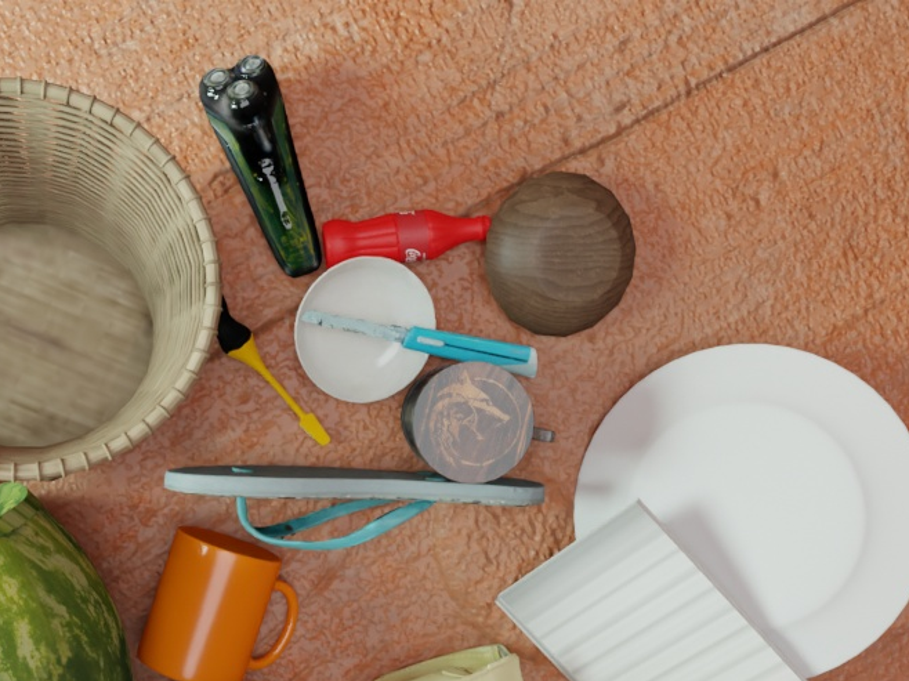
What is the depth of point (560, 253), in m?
0.881
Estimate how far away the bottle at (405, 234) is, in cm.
89.7
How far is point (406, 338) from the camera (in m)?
0.889
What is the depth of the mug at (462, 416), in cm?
87.9
